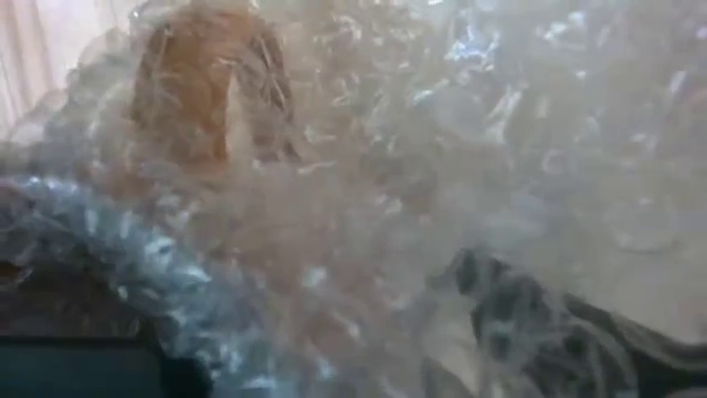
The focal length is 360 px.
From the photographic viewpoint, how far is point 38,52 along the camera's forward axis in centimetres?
12.5

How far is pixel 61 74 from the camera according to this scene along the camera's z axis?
0.406ft

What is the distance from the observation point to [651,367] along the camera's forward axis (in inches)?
1.82
